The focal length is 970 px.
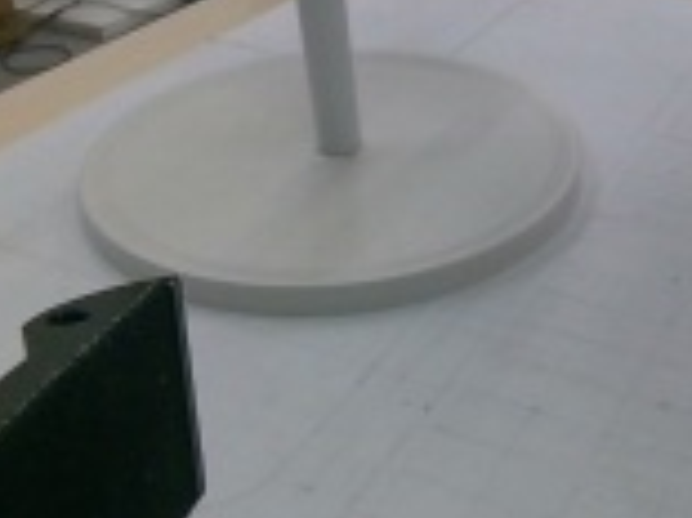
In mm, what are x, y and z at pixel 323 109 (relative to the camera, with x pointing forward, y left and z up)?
(412, 7, 62)

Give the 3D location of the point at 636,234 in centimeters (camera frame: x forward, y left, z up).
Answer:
(37.5, -11.6, 1.0)

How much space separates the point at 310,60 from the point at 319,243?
0.083 metres

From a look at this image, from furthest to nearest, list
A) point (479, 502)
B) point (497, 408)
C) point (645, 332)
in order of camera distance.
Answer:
point (645, 332) > point (497, 408) > point (479, 502)

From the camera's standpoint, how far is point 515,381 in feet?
1.017

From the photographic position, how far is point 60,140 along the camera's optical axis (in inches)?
18.96

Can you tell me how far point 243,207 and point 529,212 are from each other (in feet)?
0.366

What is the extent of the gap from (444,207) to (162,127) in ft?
0.483

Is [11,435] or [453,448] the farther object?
[453,448]

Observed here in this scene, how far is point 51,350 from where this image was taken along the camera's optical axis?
8.8cm

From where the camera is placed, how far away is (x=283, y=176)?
41.2 centimetres

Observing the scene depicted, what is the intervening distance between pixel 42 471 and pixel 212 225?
0.308 metres

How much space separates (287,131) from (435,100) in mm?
71

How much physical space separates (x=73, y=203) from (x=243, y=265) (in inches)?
4.15

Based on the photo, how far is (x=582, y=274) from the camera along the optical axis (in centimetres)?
35.5

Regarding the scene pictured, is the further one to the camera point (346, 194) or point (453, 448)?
point (346, 194)

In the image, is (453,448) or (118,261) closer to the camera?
(453,448)

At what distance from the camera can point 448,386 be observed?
310 millimetres

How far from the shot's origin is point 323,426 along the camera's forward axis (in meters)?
0.301

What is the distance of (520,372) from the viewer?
12.30 inches

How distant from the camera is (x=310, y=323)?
1.134 ft

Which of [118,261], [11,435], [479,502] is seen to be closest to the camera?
[11,435]

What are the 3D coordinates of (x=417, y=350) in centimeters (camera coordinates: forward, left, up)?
(32.8, -2.5, -3.1)
